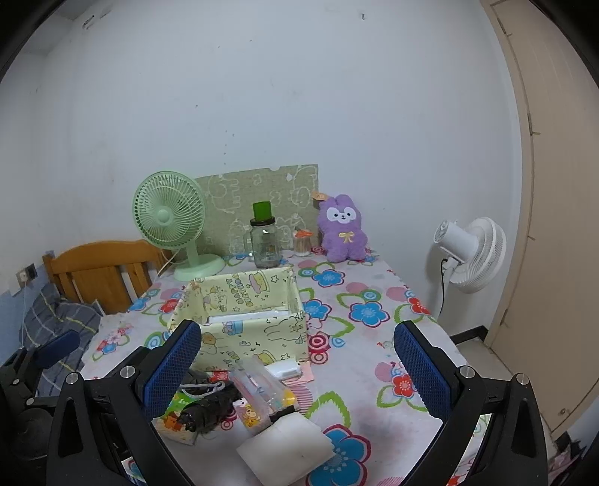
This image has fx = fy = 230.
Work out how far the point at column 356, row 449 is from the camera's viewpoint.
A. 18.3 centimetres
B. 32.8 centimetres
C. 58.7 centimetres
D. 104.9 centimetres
A.

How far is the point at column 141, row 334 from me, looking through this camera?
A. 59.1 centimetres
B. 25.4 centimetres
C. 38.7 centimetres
C.

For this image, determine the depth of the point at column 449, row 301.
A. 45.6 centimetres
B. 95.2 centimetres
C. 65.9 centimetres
B.

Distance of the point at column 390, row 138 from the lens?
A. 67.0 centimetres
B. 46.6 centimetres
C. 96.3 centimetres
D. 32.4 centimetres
A.

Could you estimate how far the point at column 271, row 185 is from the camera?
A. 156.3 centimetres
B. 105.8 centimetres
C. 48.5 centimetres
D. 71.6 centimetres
D.

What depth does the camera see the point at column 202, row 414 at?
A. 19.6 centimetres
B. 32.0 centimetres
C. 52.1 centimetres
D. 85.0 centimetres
A.

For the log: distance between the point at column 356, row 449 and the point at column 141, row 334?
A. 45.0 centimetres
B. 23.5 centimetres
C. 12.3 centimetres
A.

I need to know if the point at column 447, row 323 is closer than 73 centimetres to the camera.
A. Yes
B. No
B.

